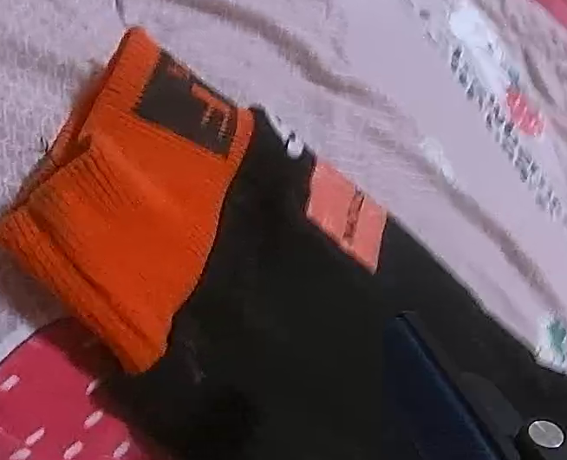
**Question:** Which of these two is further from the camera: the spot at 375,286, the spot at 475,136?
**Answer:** For the spot at 375,286 versus the spot at 475,136, the deeper object is the spot at 475,136.

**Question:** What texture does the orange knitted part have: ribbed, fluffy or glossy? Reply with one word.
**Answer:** Ribbed

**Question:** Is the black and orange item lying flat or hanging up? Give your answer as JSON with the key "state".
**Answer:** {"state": "lying flat"}

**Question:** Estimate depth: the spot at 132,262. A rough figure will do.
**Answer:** The photo places the spot at 132,262 at a depth of 13 cm.

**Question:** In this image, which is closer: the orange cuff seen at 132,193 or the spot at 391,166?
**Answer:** Checking the orange cuff seen at 132,193 against the spot at 391,166, the one with less depth is the orange cuff seen at 132,193.

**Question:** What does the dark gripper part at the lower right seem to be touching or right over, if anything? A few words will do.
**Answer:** the black fabric item

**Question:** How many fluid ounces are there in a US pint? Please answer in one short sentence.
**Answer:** There are 16 US fluid ounces in a US pint.

